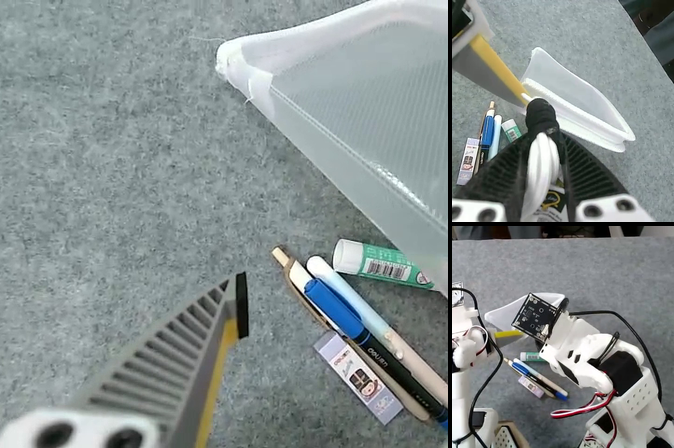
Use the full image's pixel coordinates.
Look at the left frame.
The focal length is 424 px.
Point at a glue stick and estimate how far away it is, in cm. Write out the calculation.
Pixel: (379, 263)
Opposite edges: (382, 280), (388, 248)
Size in pixels = sqrt((388 - 382)^2 + (280 - 248)^2) = 33 px
Actual size: about 1.9 cm
Depth = focal length * actual size / size in pixels = 424 * 1.9 / 33 = 24.4 cm
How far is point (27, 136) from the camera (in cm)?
24.3
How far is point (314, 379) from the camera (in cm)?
25.6
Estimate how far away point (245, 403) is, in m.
0.250
